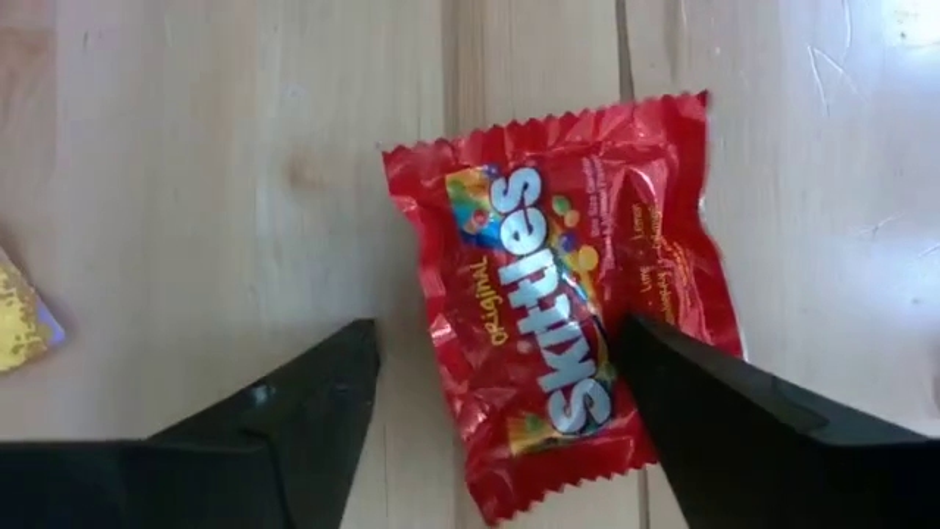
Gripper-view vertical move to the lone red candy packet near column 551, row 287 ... up
